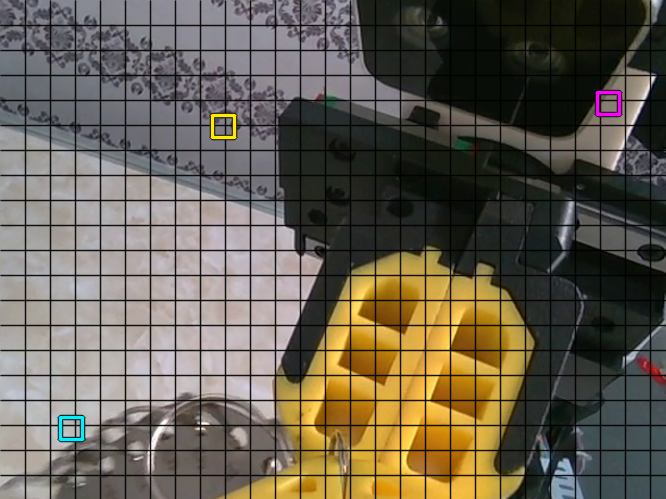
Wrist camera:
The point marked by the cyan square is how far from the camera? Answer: 40cm
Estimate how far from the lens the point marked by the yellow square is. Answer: 71cm
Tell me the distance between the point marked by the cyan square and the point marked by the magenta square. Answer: 41cm
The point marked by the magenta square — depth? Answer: 11cm
